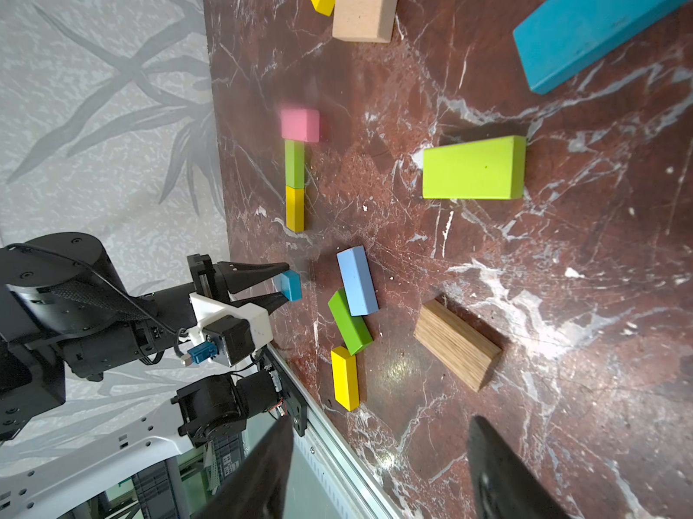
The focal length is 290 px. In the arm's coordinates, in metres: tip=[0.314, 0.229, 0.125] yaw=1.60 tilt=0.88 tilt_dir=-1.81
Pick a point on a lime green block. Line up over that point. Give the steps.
Lime green block: pixel (476, 170)
Where the gripper would land: (536, 318)
Gap right in the picture ≈ -0.037 m
Gap up in the picture ≈ 0.077 m
Picture right, in the arm's axes = (cos(yaw), sin(yaw)) = (cos(1.60), sin(1.60)) = (-0.029, 1.000)
Picture up, in the arm's axes = (-sin(yaw), cos(yaw)) = (-1.000, -0.029)
Move = gap right × picture right + gap up × picture up = -0.037 × (-0.029, 1.000) + 0.077 × (-1.000, -0.029) = (-0.076, -0.039) m
Goal = tip + move = (0.314, 0.229) + (-0.076, -0.039) = (0.238, 0.190) m
Length of the move = √((-0.076)² + (-0.039)²) = 0.085 m
Lined up to begin with (within 0.02 m)? 0.085 ≥ 0.02, so no
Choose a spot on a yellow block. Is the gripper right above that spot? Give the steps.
Yellow block: pixel (343, 361)
Where the gripper would land: (536, 318)
Gap right in the picture ≈ -0.181 m
Gap up in the picture ≈ -0.110 m
Picture right, in the arm's axes = (cos(yaw), sin(yaw)) = (cos(1.60), sin(1.60)) = (-0.029, 1.000)
Picture up, in the arm's axes = (-sin(yaw), cos(yaw)) = (-1.000, -0.029)
Move = gap right × picture right + gap up × picture up = -0.181 × (-0.029, 1.000) + (-0.110) × (-1.000, -0.029) = (0.115, -0.178) m
Goal = tip + move = (0.314, 0.229) + (0.115, -0.178) = (0.429, 0.051) m
Length of the move = √(0.115² + (-0.178)²) = 0.212 m
Lined up (within 0.02 m)? 0.212 ≥ 0.02, so no
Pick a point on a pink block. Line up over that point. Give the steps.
Pink block: pixel (300, 120)
Where the gripper would land: (536, 318)
Gap right in the picture ≈ -0.244 m
Gap up in the picture ≈ 0.126 m
Picture right, in the arm's axes = (cos(yaw), sin(yaw)) = (cos(1.60), sin(1.60)) = (-0.029, 1.000)
Picture up, in the arm's axes = (-sin(yaw), cos(yaw)) = (-1.000, -0.029)
Move = gap right × picture right + gap up × picture up = -0.244 × (-0.029, 1.000) + 0.126 × (-1.000, -0.029) = (-0.119, -0.248) m
Goal = tip + move = (0.314, 0.229) + (-0.119, -0.248) = (0.195, -0.019) m
Length of the move = √((-0.119)² + (-0.248)²) = 0.275 m
Lined up to begin with (within 0.02 m)? 0.275 ≥ 0.02, so no
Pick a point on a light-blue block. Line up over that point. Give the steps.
Light-blue block: pixel (571, 31)
Where the gripper would land: (536, 318)
Gap right in the picture ≈ 0.004 m
Gap up in the picture ≈ 0.130 m
Picture right, in the arm's axes = (cos(yaw), sin(yaw)) = (cos(1.60), sin(1.60)) = (-0.029, 1.000)
Picture up, in the arm's axes = (-sin(yaw), cos(yaw)) = (-1.000, -0.029)
Move = gap right × picture right + gap up × picture up = 0.004 × (-0.029, 1.000) + 0.130 × (-1.000, -0.029) = (-0.130, 0.000) m
Goal = tip + move = (0.314, 0.229) + (-0.130, 0.000) = (0.184, 0.229) m
Length of the move = √((-0.130)² + 0.000²) = 0.130 m
Lined up to begin with (within 0.02 m)? 0.130 ≥ 0.02, so no
